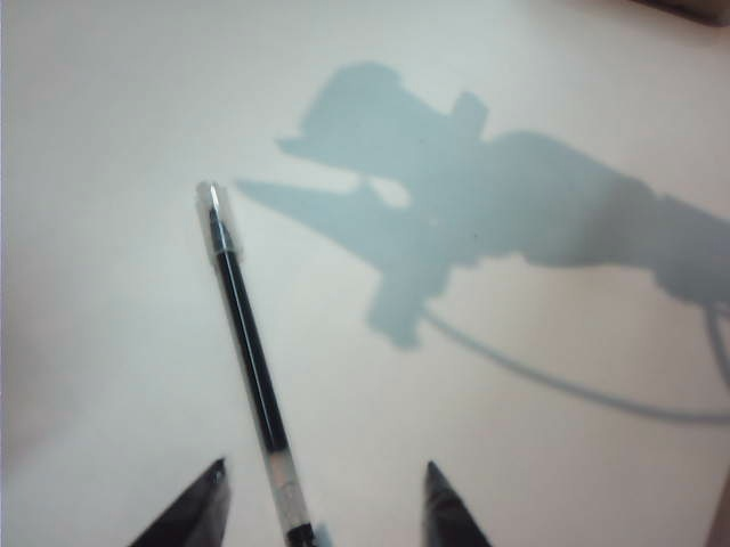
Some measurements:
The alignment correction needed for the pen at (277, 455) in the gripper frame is 1 in to the left and 2 in down.
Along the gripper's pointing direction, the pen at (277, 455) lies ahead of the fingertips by 2 in.
